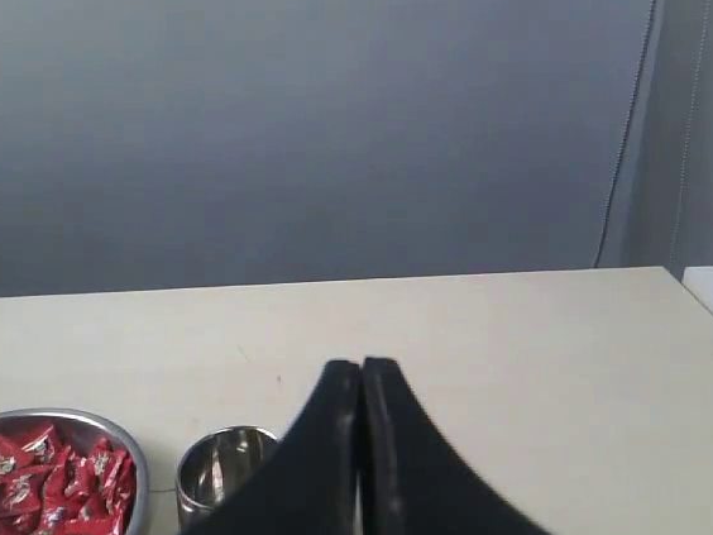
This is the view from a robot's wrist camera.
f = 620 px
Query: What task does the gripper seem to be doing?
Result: It may be about to move wrapped packets between the metal containers, though it isn't clear yet.
Query: How far does the point at (616,233) lie from the point of view of this shot? No need to be exact.
Result: 1069 mm
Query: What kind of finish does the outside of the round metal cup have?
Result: Smooth and shiny
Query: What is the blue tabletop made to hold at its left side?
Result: The tabletop is cream, not blue.
Query: Work out how far the point at (324,103) is from the camera's viewpoint. No need to be exact.
Result: 913 mm
